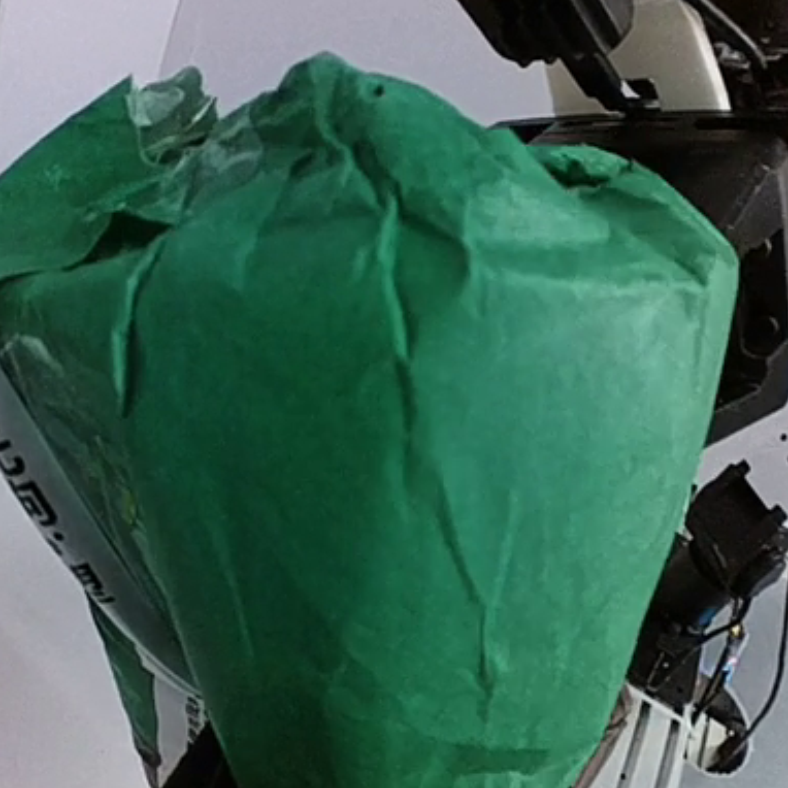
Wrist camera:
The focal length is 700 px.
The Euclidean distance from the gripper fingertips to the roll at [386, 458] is 2.6 inches.
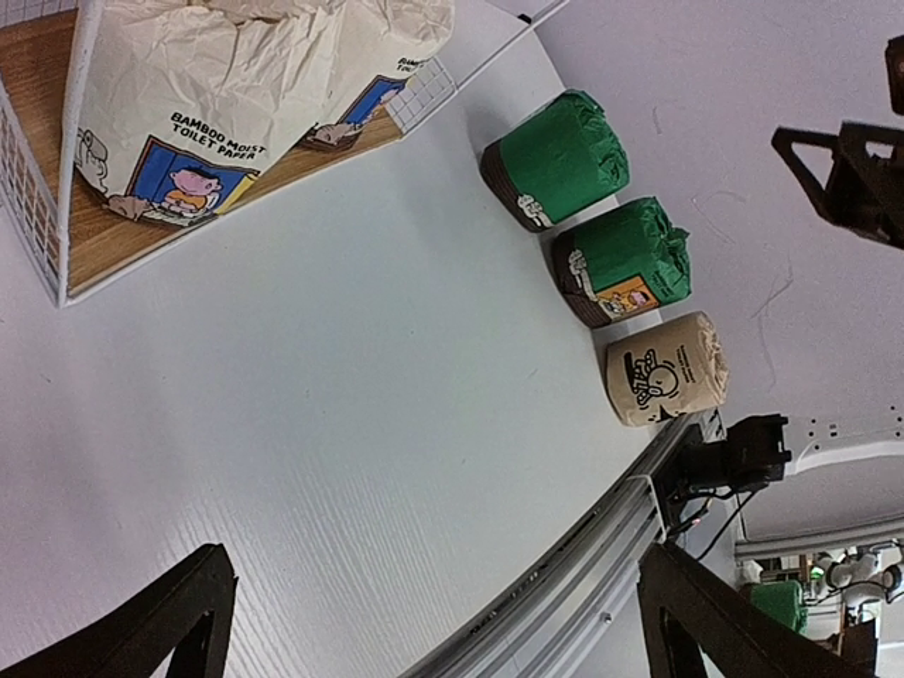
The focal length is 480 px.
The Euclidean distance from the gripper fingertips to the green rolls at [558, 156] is 15.9 inches.
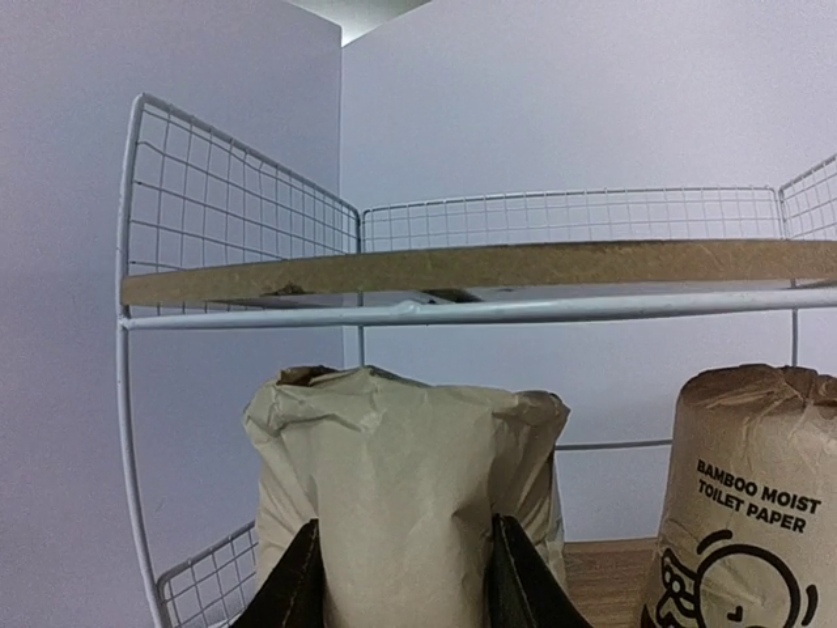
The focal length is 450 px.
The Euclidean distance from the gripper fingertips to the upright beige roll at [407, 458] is 1.2 inches.
